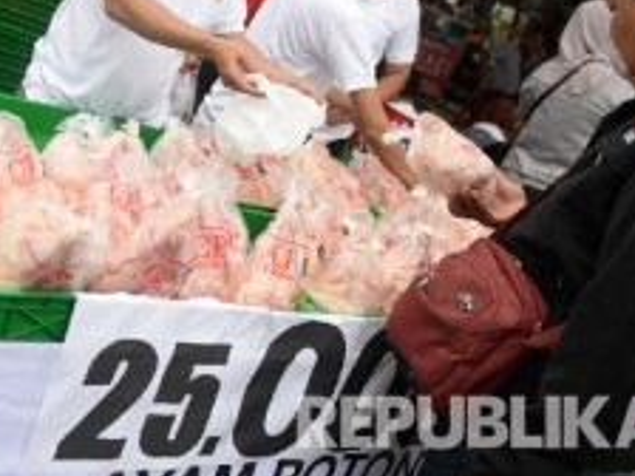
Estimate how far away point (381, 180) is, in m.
3.420
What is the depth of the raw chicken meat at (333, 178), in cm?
301.8
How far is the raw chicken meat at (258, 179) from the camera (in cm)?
284.0
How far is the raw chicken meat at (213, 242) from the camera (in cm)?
221.1
